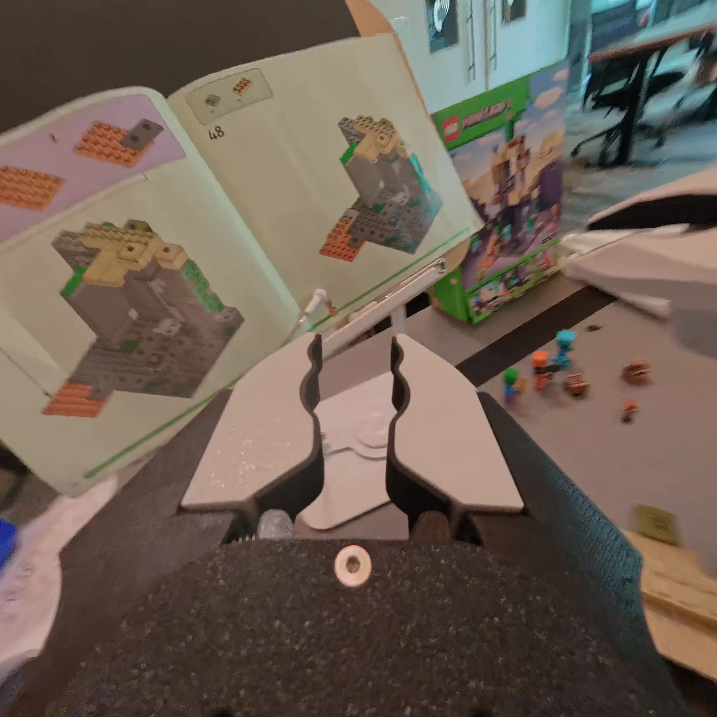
the surface at <592, 93> distance to camera - 256.7 cm
the surface at <673, 567> distance to camera - 14.0 cm
the surface at <196, 152> distance to camera - 19.1 cm
the surface at <288, 10> distance to camera - 21.3 cm
the surface at <236, 242> distance to camera - 19.9 cm
the surface at <391, 207> distance to camera - 24.4 cm
